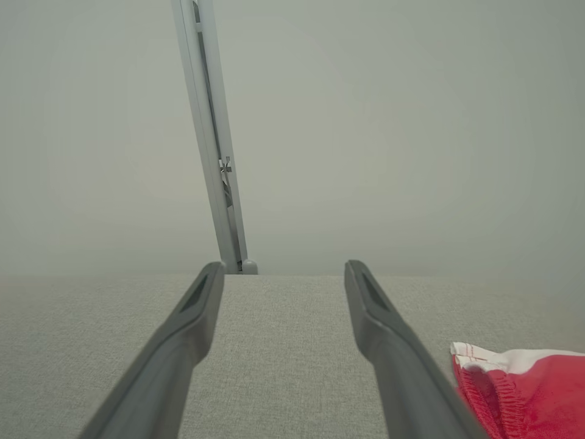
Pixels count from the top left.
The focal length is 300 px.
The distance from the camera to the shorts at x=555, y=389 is 0.215 metres.
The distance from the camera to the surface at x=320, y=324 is 0.335 metres.
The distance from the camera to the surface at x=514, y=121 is 0.550 metres.
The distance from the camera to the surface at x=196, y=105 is 0.611 metres.
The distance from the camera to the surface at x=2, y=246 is 0.813 metres.
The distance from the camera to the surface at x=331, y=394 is 0.250 metres.
